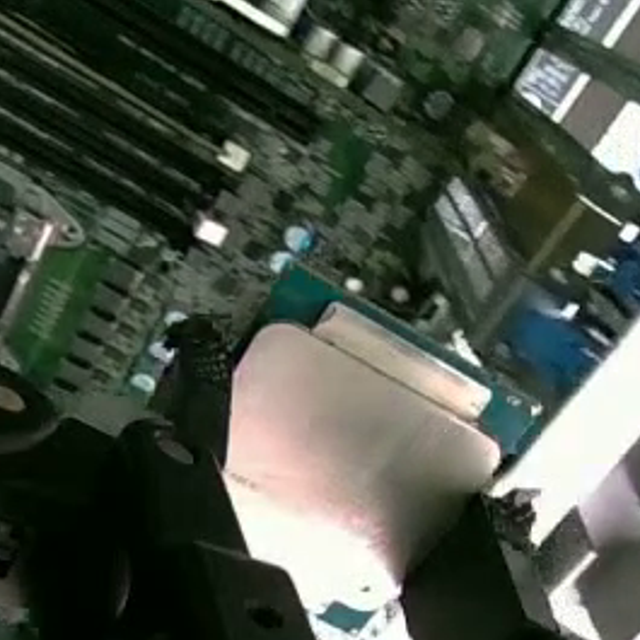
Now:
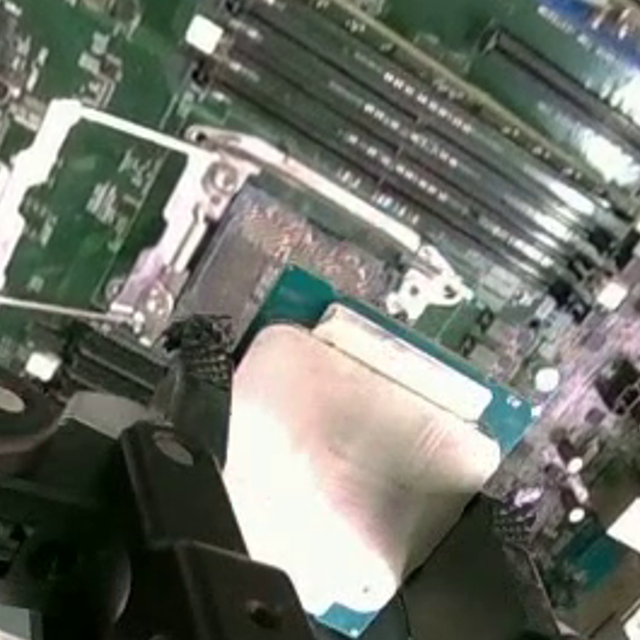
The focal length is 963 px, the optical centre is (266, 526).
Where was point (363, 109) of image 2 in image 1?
out of view
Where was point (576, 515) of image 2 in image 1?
hidden
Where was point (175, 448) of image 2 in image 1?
on the gripper
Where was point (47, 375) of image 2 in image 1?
out of view
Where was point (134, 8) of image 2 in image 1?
out of view
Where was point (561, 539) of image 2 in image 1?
hidden
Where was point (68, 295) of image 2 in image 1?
out of view
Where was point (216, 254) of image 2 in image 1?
out of view
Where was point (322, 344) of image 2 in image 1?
moved
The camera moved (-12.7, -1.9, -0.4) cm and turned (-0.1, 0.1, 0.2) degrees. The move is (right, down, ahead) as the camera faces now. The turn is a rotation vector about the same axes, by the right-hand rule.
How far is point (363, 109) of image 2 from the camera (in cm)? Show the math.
In image 1: out of view, so can't triangulate
Depth ≈ 28.5 cm
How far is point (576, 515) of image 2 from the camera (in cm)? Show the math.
In image 1: hidden, so can't triangulate
Depth ≈ 36.5 cm
